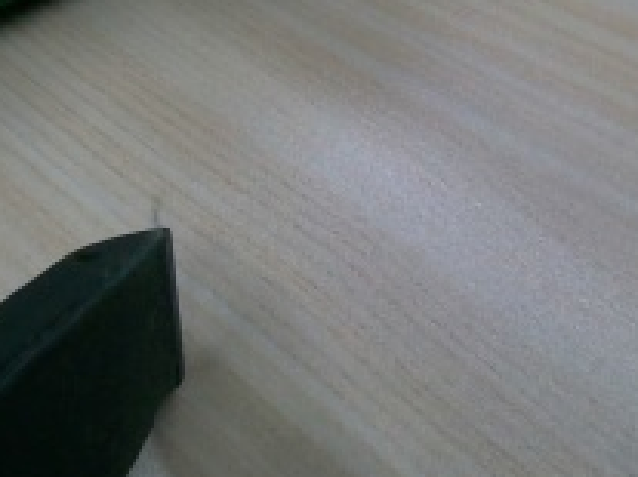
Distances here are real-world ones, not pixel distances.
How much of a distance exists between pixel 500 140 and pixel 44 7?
3.65 inches

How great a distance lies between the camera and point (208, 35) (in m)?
0.130

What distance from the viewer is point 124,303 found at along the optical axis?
0.074m

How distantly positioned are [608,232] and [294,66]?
63 millimetres

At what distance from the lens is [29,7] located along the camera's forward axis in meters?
0.139

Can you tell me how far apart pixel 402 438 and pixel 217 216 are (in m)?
0.046

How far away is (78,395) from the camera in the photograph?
0.068 metres

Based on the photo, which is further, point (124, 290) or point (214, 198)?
point (214, 198)

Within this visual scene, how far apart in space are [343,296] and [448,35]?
54mm

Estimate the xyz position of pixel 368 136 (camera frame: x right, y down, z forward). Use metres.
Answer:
(0.009, -0.018, 0.115)

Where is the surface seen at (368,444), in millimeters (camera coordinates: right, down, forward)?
(7, 29, 95)

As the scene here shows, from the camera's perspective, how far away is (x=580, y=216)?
103mm

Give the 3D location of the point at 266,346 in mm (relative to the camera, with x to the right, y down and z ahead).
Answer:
(-7, 16, 103)

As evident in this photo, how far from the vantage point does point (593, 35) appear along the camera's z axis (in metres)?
0.117

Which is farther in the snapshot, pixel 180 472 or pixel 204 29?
pixel 204 29

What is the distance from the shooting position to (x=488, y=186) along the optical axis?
10.8cm

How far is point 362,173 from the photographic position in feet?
0.370

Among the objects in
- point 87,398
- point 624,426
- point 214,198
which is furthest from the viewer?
point 214,198

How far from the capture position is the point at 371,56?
12.3 centimetres

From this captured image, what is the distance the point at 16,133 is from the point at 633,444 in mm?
113

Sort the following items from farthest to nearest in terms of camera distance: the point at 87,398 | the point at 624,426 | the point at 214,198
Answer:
the point at 214,198 > the point at 624,426 > the point at 87,398

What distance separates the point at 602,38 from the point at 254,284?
0.253 ft

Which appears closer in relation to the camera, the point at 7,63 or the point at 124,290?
the point at 124,290
